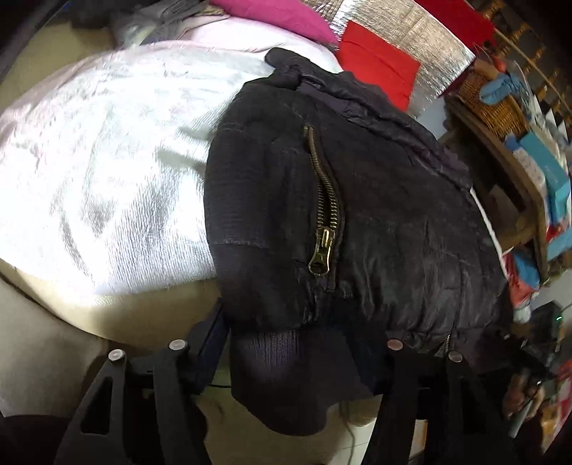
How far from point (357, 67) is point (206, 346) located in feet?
3.126

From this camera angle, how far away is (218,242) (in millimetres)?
109

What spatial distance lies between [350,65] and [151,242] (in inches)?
35.66

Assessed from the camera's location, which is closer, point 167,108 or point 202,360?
point 202,360

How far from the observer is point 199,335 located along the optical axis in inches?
2.99

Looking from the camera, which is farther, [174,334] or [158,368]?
[174,334]

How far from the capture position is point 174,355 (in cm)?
6.3

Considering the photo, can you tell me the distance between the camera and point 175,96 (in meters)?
0.178

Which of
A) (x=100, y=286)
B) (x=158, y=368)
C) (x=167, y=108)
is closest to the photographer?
(x=158, y=368)

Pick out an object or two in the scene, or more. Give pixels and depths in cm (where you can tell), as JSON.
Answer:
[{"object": "brass zipper", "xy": [325, 215], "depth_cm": 14.3}, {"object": "pink pillow", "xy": [282, 17]}, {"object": "black padded jacket", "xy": [374, 222]}, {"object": "white blanket", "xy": [108, 171], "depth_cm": 11.6}]

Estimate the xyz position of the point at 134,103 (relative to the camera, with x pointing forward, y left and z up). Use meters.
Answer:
(0.156, 0.161, 0.152)

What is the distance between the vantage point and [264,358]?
96mm

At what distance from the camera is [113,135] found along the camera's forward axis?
0.131m

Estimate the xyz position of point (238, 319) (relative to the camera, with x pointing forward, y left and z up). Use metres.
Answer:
(0.098, 0.022, -0.035)

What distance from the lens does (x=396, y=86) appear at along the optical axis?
25.79 inches

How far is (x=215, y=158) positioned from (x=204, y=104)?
4.26 inches

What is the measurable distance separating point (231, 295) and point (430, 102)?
51.79 inches

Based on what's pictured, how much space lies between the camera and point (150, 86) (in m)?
0.176
